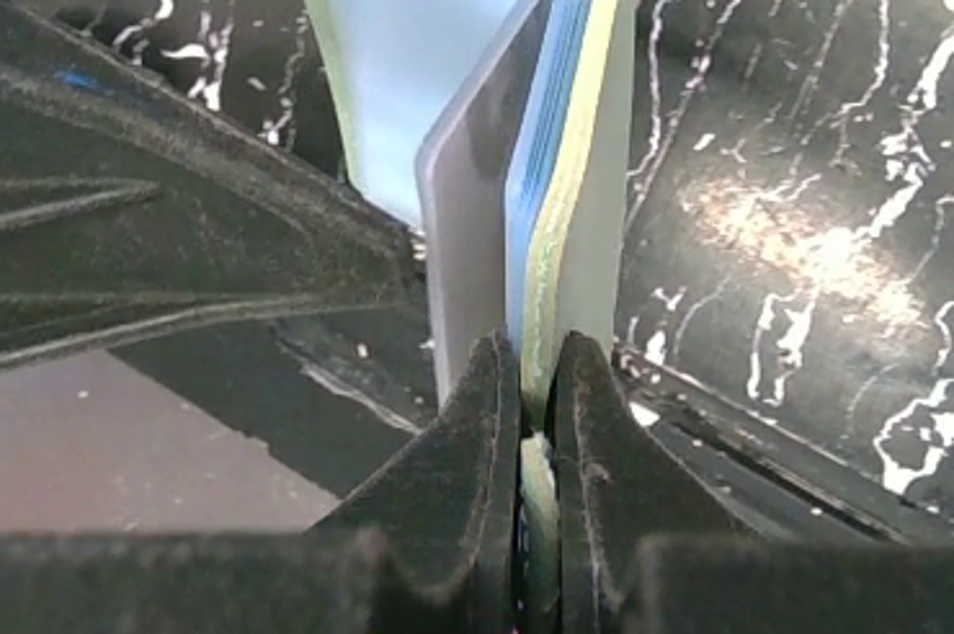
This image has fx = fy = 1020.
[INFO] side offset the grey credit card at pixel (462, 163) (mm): left 11
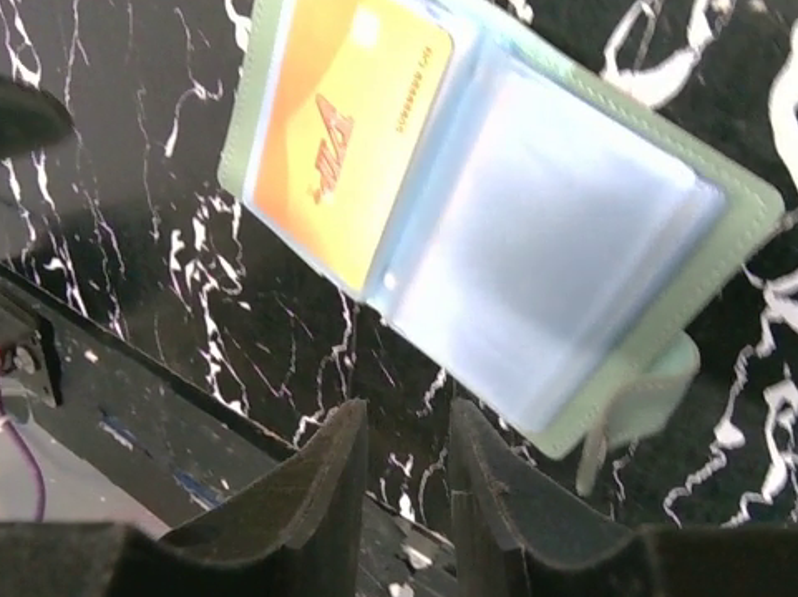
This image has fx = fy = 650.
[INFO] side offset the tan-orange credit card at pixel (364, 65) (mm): left 13
